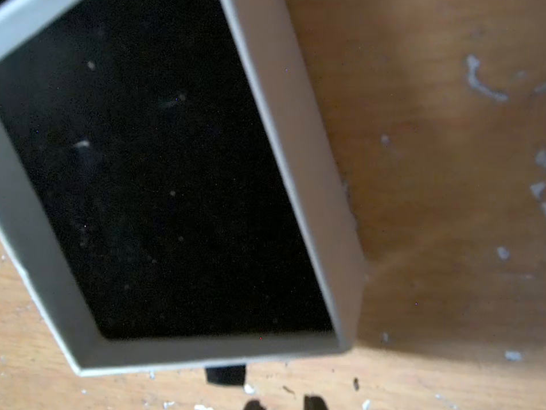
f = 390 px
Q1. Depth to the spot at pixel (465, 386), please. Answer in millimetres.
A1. 102 mm

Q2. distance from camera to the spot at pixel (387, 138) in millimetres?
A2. 85 mm

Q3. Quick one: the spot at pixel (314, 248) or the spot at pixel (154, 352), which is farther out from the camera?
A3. The spot at pixel (154, 352)

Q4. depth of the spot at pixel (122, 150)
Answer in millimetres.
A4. 89 mm

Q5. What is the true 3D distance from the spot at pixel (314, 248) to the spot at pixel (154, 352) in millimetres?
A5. 56 mm

